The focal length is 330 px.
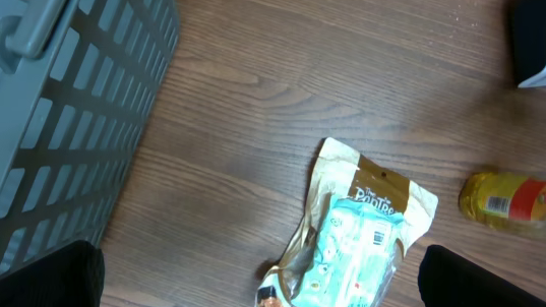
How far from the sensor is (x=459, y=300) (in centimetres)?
8.2

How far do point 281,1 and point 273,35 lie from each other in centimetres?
4.4

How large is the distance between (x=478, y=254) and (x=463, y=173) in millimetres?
98

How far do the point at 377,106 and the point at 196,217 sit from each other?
254mm

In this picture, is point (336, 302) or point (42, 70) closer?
point (42, 70)

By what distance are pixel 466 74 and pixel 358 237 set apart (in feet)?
0.81

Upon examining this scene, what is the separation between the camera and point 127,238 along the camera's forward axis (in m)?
0.38

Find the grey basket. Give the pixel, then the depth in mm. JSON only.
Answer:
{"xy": [31, 93], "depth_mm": 134}

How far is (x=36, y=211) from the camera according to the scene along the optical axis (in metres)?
0.19

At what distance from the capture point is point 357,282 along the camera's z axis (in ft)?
1.15

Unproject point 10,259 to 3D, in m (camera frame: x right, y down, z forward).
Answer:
(-0.152, 0.062, 0.183)

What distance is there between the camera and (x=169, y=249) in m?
0.39

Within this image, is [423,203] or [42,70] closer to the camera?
[42,70]

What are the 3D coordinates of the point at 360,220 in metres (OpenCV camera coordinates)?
(0.089, 0.068, 0.346)

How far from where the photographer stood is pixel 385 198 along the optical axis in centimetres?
37.0

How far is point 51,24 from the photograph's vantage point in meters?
0.13

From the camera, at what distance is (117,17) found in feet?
0.67

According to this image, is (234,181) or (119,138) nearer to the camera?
(119,138)
